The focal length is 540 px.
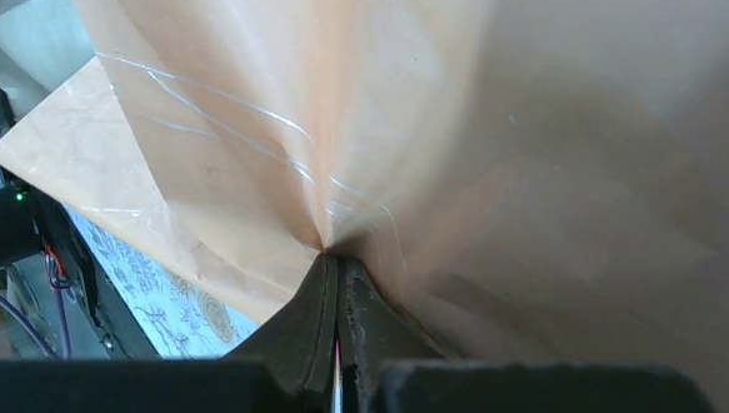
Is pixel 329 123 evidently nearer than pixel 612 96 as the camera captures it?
No

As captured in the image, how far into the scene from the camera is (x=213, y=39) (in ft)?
0.471

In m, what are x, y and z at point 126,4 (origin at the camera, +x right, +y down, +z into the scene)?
(-0.067, -0.057, 0.148)

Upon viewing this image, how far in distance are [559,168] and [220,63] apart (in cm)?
9.4

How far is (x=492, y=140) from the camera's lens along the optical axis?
106 millimetres

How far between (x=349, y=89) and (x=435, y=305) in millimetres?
55

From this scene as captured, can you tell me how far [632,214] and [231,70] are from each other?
0.340 ft

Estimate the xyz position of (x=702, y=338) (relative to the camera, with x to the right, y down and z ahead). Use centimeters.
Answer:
(5.8, 2.2, 9.4)

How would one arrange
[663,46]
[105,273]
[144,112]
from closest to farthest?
[663,46] < [144,112] < [105,273]

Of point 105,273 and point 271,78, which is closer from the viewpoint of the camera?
point 271,78

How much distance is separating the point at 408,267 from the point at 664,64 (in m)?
0.070

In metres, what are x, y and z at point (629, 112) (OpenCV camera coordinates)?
(0.042, -0.015, 0.088)

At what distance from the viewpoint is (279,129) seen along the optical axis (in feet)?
0.472

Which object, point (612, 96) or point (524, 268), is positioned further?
point (524, 268)

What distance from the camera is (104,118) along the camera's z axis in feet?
0.633

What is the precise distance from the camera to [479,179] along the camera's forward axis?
11.1cm

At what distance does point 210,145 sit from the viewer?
15.7 centimetres

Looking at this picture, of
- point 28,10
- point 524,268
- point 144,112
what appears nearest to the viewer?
point 524,268

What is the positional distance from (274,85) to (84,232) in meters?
0.306

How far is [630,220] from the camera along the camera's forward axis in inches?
3.70

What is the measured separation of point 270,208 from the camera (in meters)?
0.155

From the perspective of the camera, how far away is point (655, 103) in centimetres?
8.5
